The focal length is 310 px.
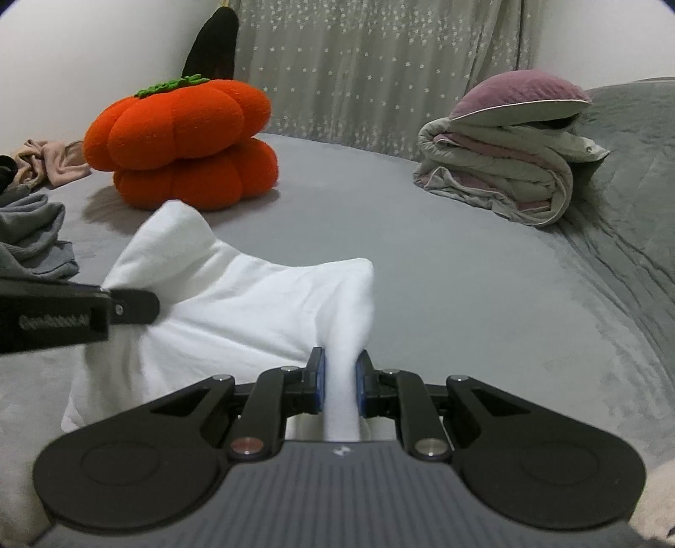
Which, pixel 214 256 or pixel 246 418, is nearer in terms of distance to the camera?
pixel 246 418

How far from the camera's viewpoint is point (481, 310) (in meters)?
0.371

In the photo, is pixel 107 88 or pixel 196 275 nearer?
pixel 196 275

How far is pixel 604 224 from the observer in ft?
1.930

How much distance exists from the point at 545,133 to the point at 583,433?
0.921 metres

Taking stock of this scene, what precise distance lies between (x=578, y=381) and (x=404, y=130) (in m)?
2.153

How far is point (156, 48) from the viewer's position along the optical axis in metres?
1.400

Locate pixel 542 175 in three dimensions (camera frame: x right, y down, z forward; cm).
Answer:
(57.1, -30.0, 70.7)

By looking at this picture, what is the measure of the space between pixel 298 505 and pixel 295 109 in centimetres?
251.6

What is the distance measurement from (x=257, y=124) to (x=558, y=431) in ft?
1.839

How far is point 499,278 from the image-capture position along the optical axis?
17.62 inches

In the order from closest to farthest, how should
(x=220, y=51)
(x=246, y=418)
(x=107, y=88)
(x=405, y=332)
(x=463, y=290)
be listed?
(x=246, y=418) → (x=405, y=332) → (x=463, y=290) → (x=107, y=88) → (x=220, y=51)

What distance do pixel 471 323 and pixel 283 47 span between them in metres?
2.517

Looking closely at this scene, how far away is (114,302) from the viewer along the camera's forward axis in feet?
0.404

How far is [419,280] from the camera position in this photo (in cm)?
40.9

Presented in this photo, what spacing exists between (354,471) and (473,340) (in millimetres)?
308

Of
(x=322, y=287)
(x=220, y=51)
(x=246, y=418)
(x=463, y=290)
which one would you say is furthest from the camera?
(x=220, y=51)

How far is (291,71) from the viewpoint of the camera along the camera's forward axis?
78.25 inches

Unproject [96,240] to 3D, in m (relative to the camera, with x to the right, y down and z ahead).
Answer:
(-0.375, -0.063, 0.366)

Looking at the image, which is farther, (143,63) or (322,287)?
(143,63)

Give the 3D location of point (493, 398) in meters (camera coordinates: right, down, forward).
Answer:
(0.041, 0.032, 0.073)

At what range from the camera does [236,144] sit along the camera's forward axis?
1.675ft

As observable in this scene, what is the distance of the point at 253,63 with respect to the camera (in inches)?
78.61
